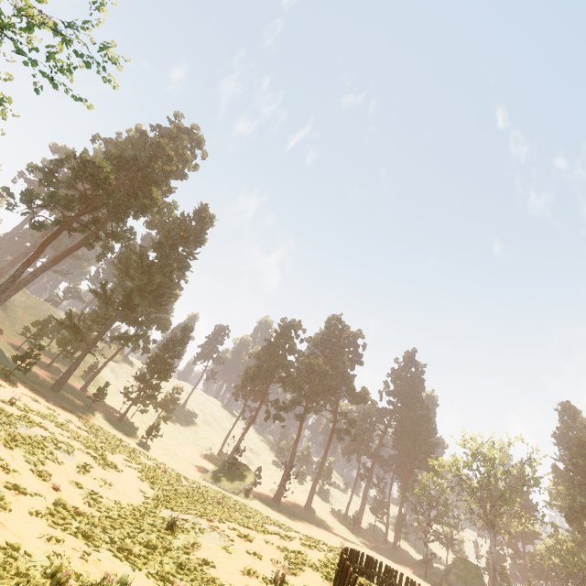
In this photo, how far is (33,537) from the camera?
7.50 metres

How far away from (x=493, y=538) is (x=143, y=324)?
61.8m

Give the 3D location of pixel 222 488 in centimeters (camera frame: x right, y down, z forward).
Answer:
(-838, 2339, 3506)

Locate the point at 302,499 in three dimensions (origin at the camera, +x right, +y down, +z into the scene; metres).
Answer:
(1.95, 41.97, 59.56)

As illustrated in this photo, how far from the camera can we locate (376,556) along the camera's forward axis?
136 feet

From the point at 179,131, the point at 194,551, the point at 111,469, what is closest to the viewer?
the point at 194,551

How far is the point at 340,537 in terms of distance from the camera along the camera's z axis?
4288 centimetres

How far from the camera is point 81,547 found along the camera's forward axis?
8.30 meters

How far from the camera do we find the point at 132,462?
22.0m

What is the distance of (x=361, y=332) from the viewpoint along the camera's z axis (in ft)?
226

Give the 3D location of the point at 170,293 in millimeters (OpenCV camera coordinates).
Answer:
(-17939, 67, 43000)

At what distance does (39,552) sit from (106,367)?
227 ft

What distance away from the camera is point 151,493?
17500 mm

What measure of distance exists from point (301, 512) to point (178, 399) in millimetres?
28990

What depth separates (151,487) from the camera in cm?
1831

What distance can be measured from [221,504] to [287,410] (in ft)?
89.3

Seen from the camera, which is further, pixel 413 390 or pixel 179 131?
pixel 413 390

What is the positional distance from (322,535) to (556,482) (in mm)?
56989

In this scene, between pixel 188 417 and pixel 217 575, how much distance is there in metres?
70.2

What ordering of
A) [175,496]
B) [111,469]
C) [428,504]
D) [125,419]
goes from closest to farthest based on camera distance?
[111,469] < [175,496] < [125,419] < [428,504]

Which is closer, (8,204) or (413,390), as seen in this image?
(8,204)

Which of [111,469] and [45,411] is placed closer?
[111,469]

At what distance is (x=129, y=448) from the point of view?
2770 centimetres
